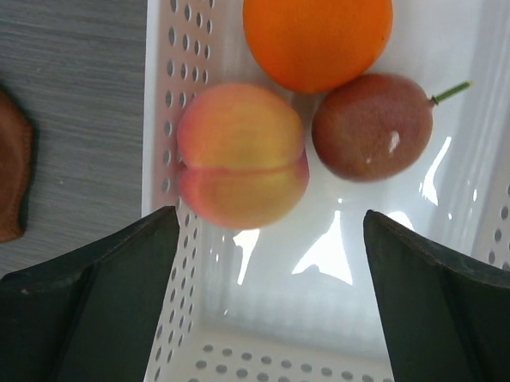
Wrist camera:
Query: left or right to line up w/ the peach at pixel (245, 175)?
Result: Left, no doubt.
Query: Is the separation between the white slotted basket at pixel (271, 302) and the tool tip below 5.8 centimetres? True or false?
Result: false
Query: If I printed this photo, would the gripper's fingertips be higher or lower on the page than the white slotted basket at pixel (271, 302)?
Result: The gripper's fingertips are higher in the photo.
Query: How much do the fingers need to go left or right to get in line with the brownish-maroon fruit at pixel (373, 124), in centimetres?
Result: It comes to 5.2 centimetres right.
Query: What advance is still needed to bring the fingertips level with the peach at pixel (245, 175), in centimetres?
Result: Around 2.4 centimetres to go.
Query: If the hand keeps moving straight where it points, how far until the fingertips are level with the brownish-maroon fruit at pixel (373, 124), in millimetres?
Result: The brownish-maroon fruit at pixel (373, 124) is 47 millimetres ahead.
